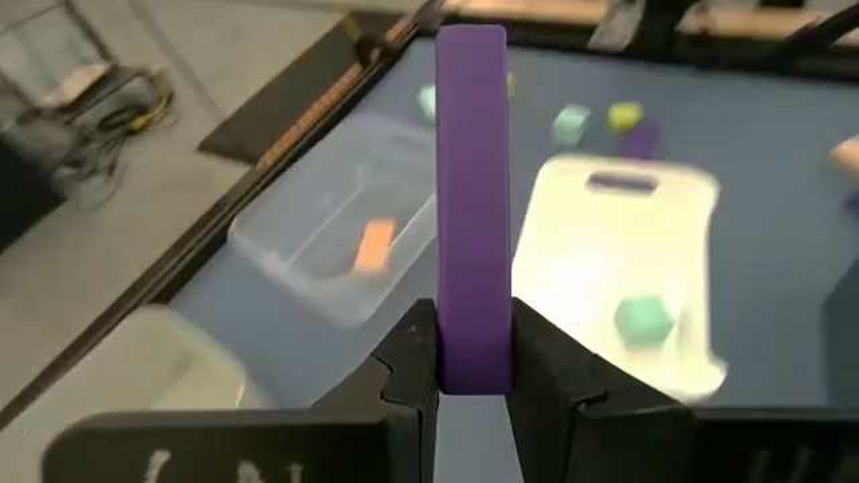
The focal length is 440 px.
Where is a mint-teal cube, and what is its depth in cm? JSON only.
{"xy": [642, 317], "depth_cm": 33.8}
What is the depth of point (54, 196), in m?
1.99
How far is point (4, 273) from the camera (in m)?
1.75
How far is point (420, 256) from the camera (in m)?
0.45
